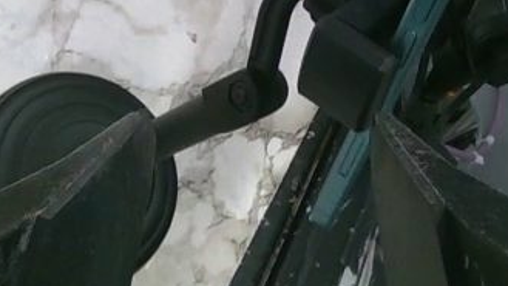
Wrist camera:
Estimate how much forward motion is left before the fingertips come level with the black round-based stand @ (54, 112).
(A) 19.4 cm
(B) 9.2 cm
Answer: (B)
How far is the black round-based stand @ (54, 112) displaced sideways from the gripper fingers?
(A) left: 11.1 cm
(B) right: 11.1 cm
Answer: (A)
